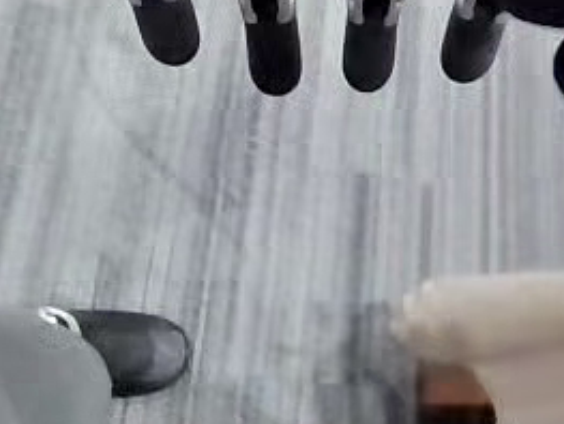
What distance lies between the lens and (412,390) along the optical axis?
614 mm

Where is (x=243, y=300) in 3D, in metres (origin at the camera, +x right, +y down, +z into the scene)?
(-0.032, 0.082, 0.628)

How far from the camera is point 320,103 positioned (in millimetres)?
686

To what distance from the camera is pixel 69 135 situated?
649mm

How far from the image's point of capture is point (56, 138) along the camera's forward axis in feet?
2.123

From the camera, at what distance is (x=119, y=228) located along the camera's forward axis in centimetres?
63.3

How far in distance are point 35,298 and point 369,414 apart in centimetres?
30.9

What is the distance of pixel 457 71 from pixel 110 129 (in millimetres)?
525

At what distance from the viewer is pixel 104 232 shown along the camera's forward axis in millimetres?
630

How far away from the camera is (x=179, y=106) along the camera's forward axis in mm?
669

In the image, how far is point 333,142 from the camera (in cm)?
67.7

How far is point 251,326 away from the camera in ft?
2.044

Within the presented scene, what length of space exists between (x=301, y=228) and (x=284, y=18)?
0.487m

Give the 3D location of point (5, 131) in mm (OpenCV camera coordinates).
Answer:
(-245, -76, 644)

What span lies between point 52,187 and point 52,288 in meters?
0.091

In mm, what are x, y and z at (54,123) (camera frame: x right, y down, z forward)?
(-207, -85, 650)
